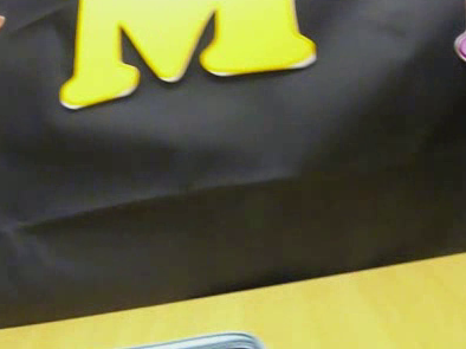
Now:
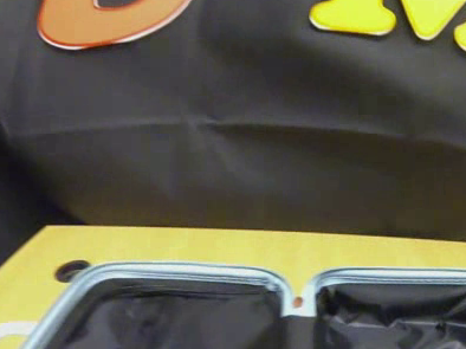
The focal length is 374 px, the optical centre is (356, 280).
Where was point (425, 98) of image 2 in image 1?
[189, 142]
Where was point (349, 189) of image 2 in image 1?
[152, 257]
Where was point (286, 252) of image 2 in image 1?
[109, 334]
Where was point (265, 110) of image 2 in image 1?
[56, 202]
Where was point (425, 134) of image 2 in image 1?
[203, 179]
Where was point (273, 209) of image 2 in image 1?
[97, 292]
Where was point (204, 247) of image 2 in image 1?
[48, 340]
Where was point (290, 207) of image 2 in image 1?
[109, 287]
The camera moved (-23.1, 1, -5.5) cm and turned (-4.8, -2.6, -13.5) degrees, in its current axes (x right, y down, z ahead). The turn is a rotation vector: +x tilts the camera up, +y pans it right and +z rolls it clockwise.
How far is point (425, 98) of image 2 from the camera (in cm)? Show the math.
Same point in image 1: (189, 142)
Lens distortion: too large to triangulate
Depth ≈ 45.7 cm
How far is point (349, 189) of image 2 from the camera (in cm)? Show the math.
Same point in image 1: (152, 257)
Lens distortion: too large to triangulate
Depth ≈ 52.7 cm
